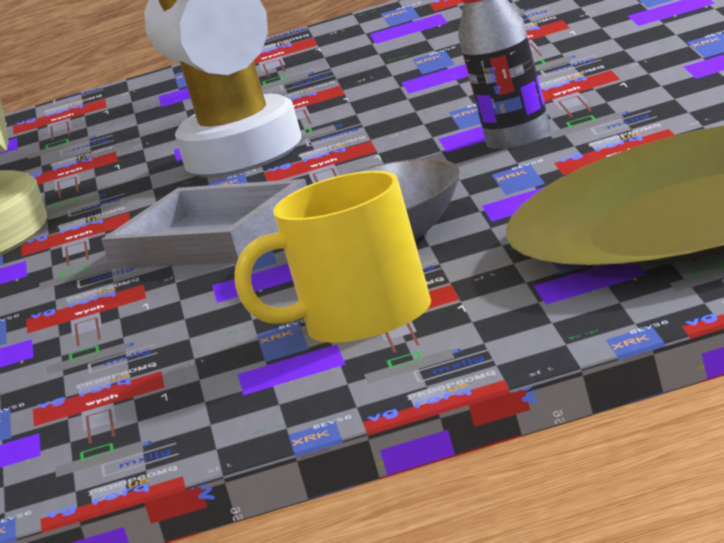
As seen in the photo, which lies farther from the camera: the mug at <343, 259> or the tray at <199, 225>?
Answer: tray
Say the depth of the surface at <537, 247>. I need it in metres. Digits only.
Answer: 1.80
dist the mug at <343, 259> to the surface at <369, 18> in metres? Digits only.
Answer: 0.82
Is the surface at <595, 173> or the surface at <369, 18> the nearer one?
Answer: surface at <595, 173>
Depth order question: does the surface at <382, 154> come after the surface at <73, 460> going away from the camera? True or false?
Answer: true
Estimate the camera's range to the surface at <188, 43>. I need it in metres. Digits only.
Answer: 2.16
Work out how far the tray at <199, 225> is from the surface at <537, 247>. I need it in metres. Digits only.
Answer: 0.36
